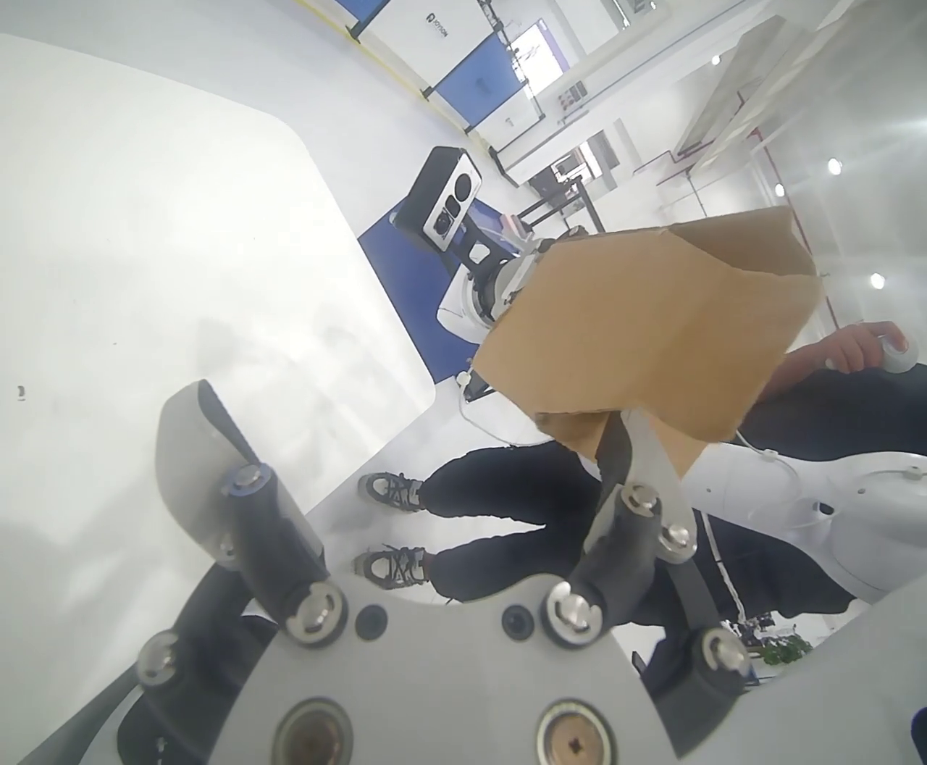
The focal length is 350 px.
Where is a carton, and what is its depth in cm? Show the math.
Location: (644, 327)
Endpoints: (565, 446), (716, 217)
Apparent size = √((716 - 565)² + (446 - 217)²) = 274 px
Physical size ≈ 9.3 cm
Distance = focal length · physical size / apparent size = 350 · 9.3 / 274 = 11.9 cm
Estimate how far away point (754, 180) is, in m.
5.486
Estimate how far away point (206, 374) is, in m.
0.346
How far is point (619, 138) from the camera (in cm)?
592.3
